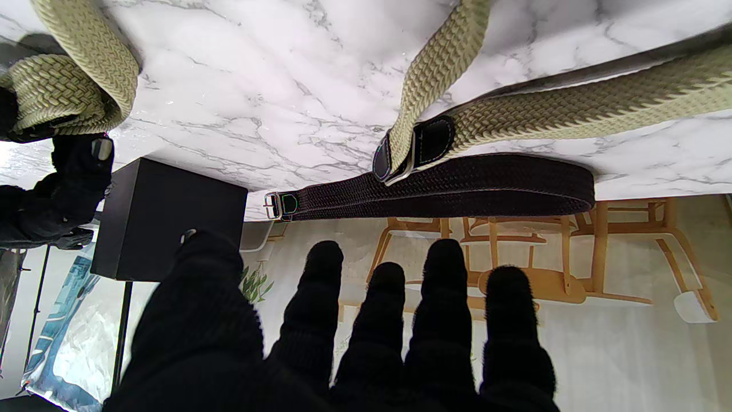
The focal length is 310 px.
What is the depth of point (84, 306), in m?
1.96
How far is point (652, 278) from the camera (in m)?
0.52
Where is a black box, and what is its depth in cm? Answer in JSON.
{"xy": [166, 201], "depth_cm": 39.3}
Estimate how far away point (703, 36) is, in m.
0.14
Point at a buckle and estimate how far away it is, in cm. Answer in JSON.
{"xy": [273, 203], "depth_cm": 48.7}
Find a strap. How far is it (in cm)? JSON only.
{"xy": [501, 183], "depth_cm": 27.5}
